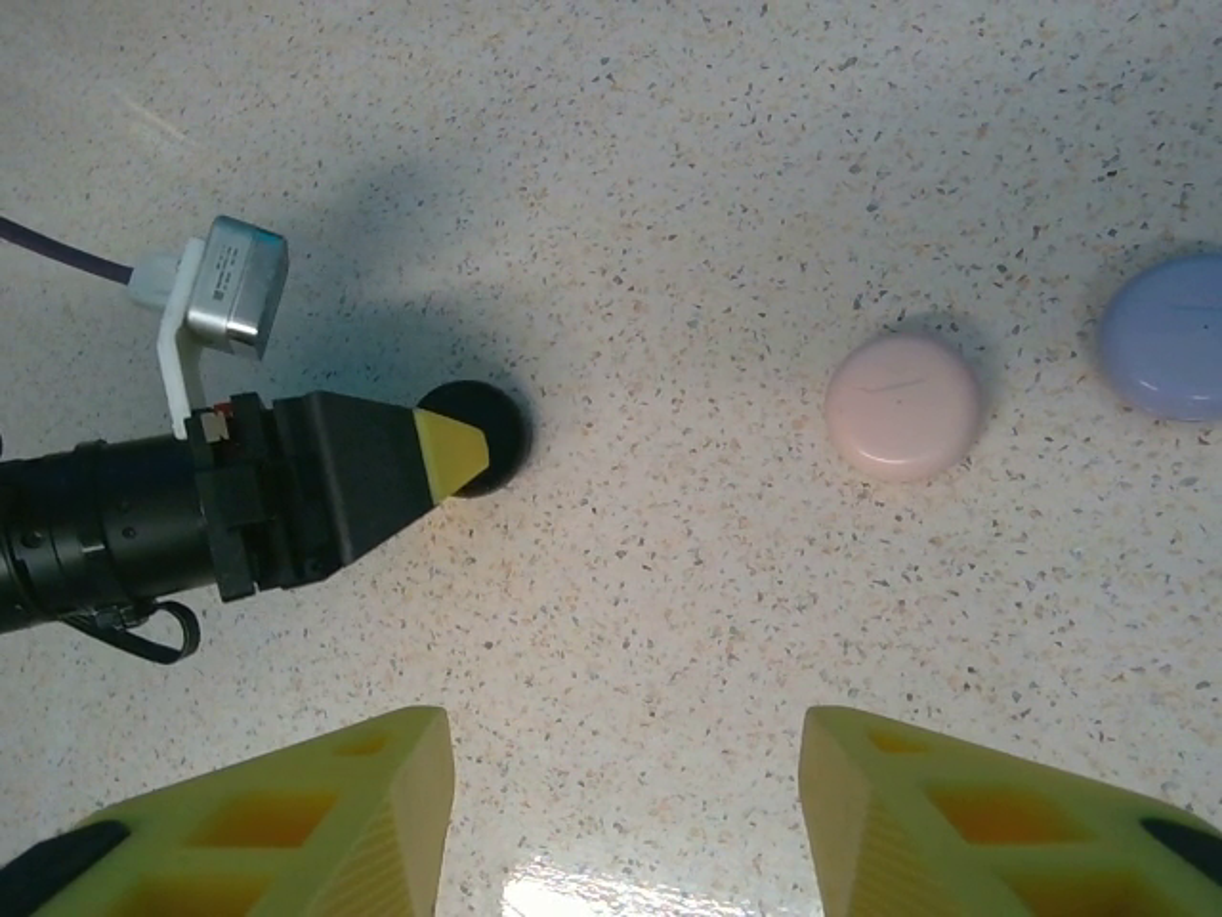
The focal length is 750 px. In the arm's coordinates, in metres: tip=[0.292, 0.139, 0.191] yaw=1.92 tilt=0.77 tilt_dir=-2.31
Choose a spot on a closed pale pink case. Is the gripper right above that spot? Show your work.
Closed pale pink case: at (904, 402)
Spot straight below the gripper: (839, 664)
Error right in the picture ≈ 0.028 m
Error up in the picture ≈ 0.082 m
Picture right, in the arm's axes = (cos(yaw), sin(yaw)) = (cos(1.92), sin(1.92)) = (-0.342, 0.940)
Picture up, in the arm's axes = (-sin(yaw), cos(yaw)) = (-0.940, -0.342)
Move = error right * picture right + error up * picture up = 0.028 * (-0.342, 0.940) + 0.082 * (-0.940, -0.342) = (-0.087, -0.002) m
New position = tip + move = (0.292, 0.139) + (-0.087, -0.002) = (0.205, 0.137) m
Length of the move = sqrt((-0.087)^2 + (-0.002)^2) = 0.087 m
Lined up (within 0.02 m)? 0.087 >= 0.02, so no
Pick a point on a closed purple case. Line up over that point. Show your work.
Closed purple case: at (1169, 337)
Spot straight below the gripper: (839, 664)
Error right in the picture ≈ 0.101 m
Error up in the picture ≈ 0.093 m
Picture right, in the arm's axes = (cos(yaw), sin(yaw)) = (cos(1.92), sin(1.92)) = (-0.342, 0.940)
Picture up, in the arm's axes = (-sin(yaw), cos(yaw)) = (-0.940, -0.342)
Move = error right * picture right + error up * picture up = 0.101 * (-0.342, 0.940) + 0.093 * (-0.940, -0.342) = (-0.122, 0.063) m
New position = tip + move = (0.292, 0.139) + (-0.122, 0.063) = (0.170, 0.202) m
Length of the move = sqrt((-0.122)^2 + 0.063^2) = 0.137 m
Lined up already (within 0.02 m)? 0.137 >= 0.02, so no
